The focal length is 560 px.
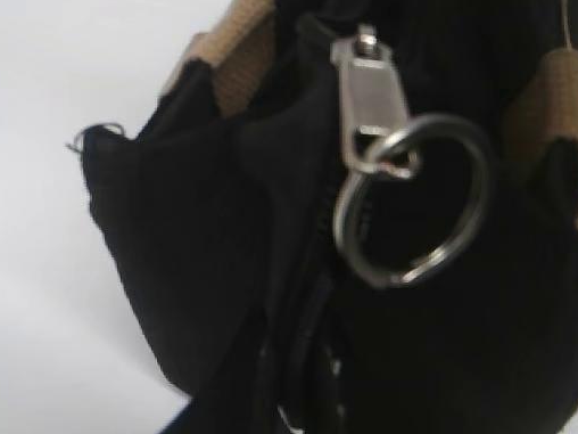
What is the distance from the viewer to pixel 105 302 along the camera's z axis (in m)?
0.306

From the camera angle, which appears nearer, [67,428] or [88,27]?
[67,428]

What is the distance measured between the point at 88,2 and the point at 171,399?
0.292 m

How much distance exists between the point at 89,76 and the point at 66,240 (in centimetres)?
12.1

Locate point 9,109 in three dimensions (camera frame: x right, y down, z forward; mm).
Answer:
(-186, -71, 371)

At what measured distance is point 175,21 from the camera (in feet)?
1.281

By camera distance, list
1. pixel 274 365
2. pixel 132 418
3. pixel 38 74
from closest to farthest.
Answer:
pixel 274 365 < pixel 132 418 < pixel 38 74

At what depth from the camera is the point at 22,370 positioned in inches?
11.54

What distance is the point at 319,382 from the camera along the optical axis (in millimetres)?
87

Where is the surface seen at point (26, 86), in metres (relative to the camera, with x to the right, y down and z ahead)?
(-0.178, -0.089, 0.378)

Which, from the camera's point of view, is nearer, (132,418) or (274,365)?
(274,365)

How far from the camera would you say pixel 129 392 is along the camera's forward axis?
0.931 feet

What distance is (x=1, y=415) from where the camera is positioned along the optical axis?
0.285m

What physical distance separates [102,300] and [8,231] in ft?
0.253

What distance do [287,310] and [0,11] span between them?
1.356 feet

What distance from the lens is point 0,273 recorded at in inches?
12.54

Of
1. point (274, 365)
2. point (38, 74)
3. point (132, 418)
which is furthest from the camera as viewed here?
point (38, 74)

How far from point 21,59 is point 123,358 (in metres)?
0.231

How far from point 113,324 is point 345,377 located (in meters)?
0.239

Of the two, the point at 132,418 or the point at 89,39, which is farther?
the point at 89,39

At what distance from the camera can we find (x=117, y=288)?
309mm

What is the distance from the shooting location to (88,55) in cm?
38.5

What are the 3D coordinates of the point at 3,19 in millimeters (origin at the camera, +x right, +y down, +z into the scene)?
(-210, -145, 408)
